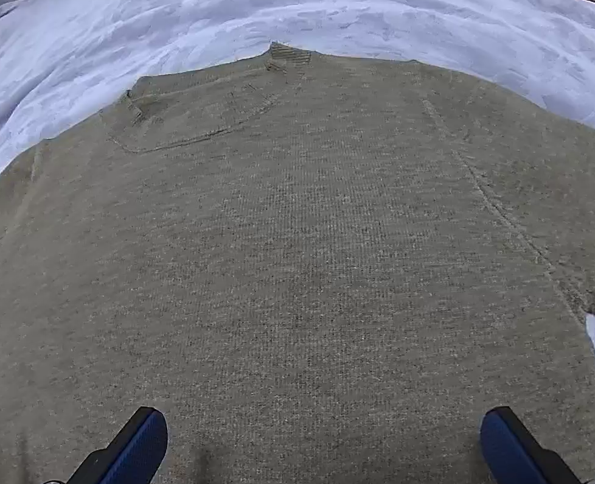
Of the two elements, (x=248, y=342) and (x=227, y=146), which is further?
(x=227, y=146)

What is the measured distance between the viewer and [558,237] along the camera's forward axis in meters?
0.158

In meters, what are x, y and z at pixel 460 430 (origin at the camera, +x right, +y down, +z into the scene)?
(0.062, 0.069, 0.119)

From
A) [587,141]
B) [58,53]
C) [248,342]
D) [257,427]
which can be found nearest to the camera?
[257,427]

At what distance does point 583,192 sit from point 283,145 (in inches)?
7.09

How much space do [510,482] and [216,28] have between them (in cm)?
39.7

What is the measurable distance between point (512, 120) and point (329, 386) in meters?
0.196

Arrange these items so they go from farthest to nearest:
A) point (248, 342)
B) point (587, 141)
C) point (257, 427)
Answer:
point (587, 141) > point (248, 342) > point (257, 427)

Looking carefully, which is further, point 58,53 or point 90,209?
point 58,53

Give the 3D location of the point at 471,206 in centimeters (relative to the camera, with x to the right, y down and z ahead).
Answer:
(8.8, -2.1, 17.7)

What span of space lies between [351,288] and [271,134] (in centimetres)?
11.7

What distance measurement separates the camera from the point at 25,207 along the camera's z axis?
256 millimetres

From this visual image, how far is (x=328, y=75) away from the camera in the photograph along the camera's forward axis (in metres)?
0.245

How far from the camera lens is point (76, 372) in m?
0.165

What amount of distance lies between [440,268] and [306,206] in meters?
0.075

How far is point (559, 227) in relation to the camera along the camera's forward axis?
0.161 metres

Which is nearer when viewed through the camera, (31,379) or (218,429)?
(218,429)

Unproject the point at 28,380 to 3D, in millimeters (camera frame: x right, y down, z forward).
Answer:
(-161, 72, 169)

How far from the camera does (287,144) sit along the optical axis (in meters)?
0.222

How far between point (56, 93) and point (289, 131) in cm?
31.9

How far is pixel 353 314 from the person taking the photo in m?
0.155

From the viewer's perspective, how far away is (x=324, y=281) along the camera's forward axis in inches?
6.58

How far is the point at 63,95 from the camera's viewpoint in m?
0.339
